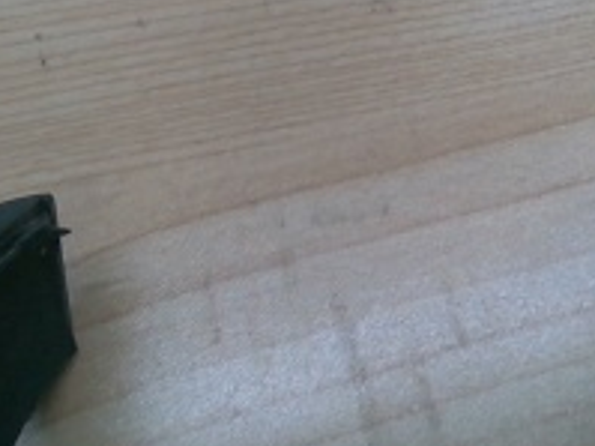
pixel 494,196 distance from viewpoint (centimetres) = 10.6
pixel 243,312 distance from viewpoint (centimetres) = 10.0
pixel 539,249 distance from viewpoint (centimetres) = 10.2
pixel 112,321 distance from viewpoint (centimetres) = 10.1
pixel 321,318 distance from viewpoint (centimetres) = 9.9
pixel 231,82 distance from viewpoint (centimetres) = 11.7
